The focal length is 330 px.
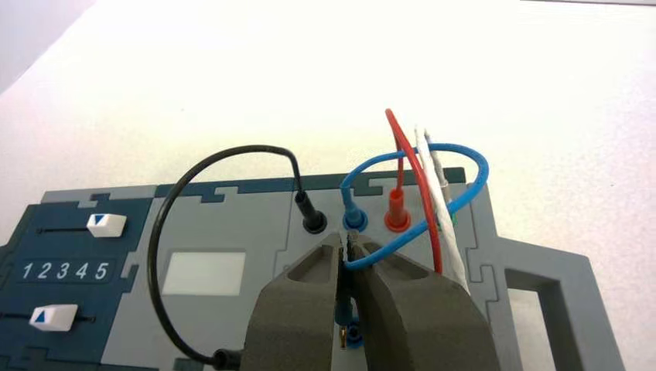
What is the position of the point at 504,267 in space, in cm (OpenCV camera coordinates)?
(8.6, 4.1, 15.7)

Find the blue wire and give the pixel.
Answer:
[483,168]

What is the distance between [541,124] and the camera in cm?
28.5

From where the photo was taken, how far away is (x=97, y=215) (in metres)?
0.205

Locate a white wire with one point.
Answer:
(442, 209)

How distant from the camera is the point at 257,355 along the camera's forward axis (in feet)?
0.226

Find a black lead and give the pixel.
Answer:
(155, 233)

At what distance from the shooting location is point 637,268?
0.220 m

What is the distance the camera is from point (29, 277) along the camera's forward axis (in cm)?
21.2

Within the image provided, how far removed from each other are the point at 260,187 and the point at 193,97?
0.807ft

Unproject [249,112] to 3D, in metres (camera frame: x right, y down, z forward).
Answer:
(-0.084, -0.079, 0.364)

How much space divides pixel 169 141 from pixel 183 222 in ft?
0.640

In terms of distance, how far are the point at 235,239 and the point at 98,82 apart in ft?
1.340

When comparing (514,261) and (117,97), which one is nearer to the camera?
(514,261)

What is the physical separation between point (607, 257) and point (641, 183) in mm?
69

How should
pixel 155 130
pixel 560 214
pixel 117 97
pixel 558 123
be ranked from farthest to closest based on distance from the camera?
pixel 117 97
pixel 155 130
pixel 558 123
pixel 560 214

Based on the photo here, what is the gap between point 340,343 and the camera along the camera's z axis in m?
0.155

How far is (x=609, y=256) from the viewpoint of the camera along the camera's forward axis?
227 mm

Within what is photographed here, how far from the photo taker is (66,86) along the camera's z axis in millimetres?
468

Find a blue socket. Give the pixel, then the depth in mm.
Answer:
(355, 219), 175 mm

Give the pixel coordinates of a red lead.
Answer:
(410,154)

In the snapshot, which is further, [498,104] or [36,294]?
[498,104]
